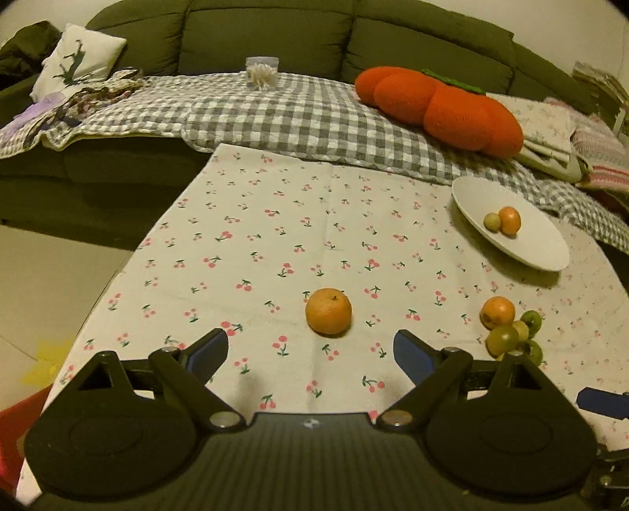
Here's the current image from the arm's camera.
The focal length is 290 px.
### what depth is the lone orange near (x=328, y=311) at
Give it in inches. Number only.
8.4

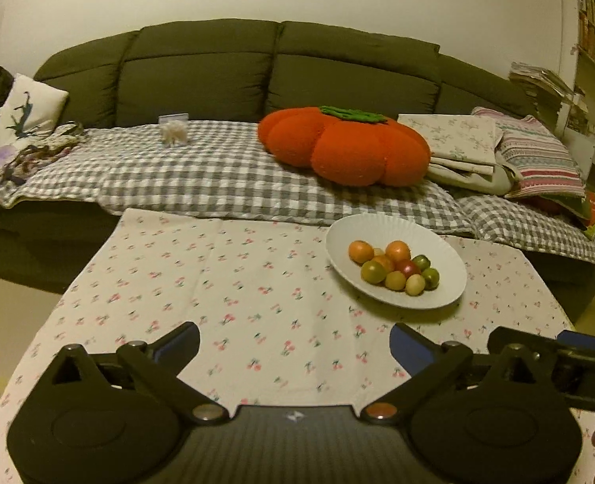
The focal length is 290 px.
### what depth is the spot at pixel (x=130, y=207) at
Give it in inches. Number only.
18.5

